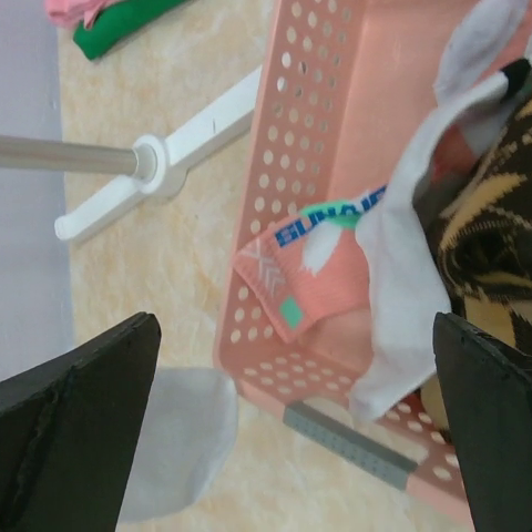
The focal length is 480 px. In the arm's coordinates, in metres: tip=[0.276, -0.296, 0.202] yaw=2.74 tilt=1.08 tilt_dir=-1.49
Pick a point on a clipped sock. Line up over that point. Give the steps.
Clipped sock: at (302, 266)
Where the gripper would land: (492, 305)
Gap right in the image ≈ -0.110 m
Gap up in the image ≈ 0.023 m
Image right, in the arm's axes = (cos(yaw), sin(yaw)) = (cos(2.74), sin(2.74)) = (-0.920, 0.391)
Image up, in the arm's axes = (-sin(yaw), cos(yaw)) = (-0.391, -0.920)
Move = gap right × image right + gap up × image up = -0.110 × (-0.920, 0.391) + 0.023 × (-0.391, -0.920) = (0.092, -0.064) m
Target = tip + move = (0.276, -0.296) + (0.092, -0.064) = (0.368, -0.360) m
Distance to move = √(0.092² + (-0.064)²) = 0.112 m
Lined up already (within 0.02 m)? 0.112 ≥ 0.02, so no
